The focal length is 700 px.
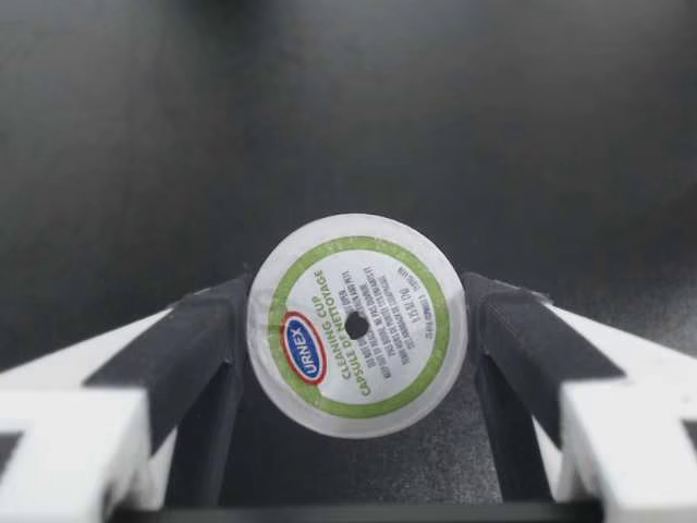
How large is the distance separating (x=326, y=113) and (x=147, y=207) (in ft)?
0.330

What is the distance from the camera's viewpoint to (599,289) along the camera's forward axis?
0.318 metres

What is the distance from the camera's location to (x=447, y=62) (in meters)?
0.376

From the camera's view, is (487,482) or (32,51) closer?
(487,482)

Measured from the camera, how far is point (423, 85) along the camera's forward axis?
36.8 centimetres

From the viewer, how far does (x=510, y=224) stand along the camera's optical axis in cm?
33.1

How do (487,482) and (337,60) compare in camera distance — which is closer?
(487,482)

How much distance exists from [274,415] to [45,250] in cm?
12.9

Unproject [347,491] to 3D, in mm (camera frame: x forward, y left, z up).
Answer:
(270, 9, -91)

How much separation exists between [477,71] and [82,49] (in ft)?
0.689

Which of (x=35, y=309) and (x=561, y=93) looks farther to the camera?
(x=561, y=93)

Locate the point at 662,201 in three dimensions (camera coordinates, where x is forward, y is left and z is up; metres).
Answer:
(0.343, -0.145, 0.028)

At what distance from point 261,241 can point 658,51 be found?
0.816ft

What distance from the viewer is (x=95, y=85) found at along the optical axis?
35.5cm

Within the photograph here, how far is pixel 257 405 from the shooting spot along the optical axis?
0.930ft

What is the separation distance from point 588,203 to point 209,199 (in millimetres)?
183

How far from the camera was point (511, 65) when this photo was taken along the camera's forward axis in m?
0.378

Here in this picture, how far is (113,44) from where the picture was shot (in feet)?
1.207

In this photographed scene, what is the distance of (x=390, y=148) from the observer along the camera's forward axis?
0.348m

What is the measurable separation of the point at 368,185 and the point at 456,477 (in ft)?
0.463

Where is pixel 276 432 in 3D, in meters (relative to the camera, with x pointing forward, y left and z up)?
(0.279, 0.038, -0.070)
